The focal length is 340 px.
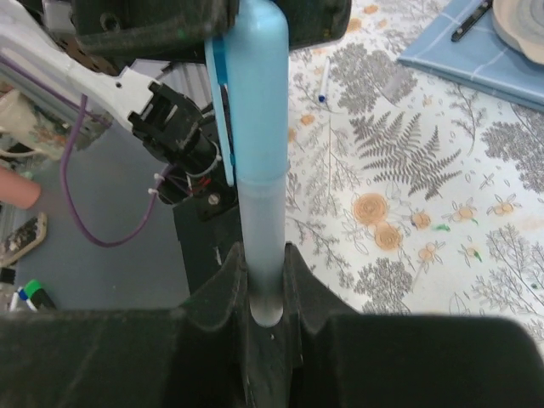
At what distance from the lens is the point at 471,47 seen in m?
0.42

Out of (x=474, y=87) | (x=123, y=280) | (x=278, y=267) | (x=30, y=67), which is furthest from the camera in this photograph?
(x=30, y=67)

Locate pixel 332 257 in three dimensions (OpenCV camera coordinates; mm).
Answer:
(69, 57, 384)

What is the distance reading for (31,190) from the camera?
2.361 feet

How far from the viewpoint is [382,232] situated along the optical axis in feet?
1.22

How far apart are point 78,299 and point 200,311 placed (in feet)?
1.85

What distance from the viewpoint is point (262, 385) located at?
357 mm

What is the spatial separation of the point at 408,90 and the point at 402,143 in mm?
82

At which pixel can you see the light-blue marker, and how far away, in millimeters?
[259, 212], 105 millimeters

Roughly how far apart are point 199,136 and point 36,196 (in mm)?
499

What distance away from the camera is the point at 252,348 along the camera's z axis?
14.91 inches

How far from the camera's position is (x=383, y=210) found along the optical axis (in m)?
0.38

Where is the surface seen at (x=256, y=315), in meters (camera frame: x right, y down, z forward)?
(-0.006, 0.042, 0.131)

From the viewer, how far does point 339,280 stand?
1.214ft

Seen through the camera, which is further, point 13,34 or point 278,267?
point 13,34

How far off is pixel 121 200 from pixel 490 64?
0.59 m

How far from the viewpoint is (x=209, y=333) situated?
4.4 cm

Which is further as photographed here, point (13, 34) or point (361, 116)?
point (361, 116)
